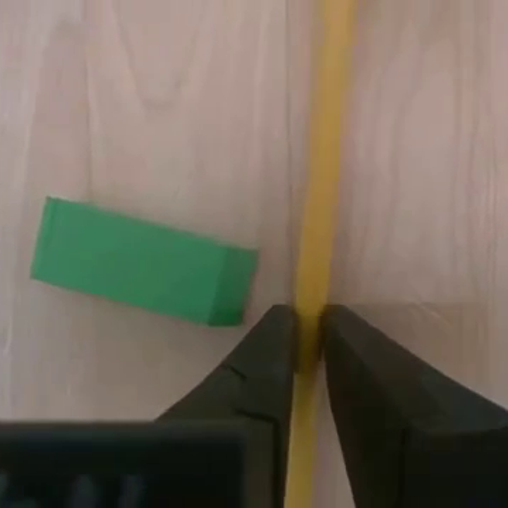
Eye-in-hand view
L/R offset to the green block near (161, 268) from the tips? left: 0.034 m
